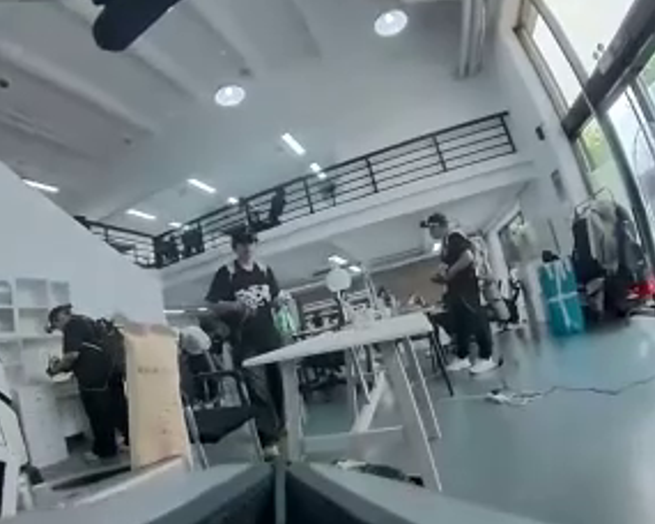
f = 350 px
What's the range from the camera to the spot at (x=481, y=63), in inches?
~220.2in
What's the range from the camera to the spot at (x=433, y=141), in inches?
~232.9in
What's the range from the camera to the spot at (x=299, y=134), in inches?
~282.6in
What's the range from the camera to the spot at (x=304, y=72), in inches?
~257.6in
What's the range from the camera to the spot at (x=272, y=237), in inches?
~251.1in
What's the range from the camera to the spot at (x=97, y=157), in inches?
~282.6in
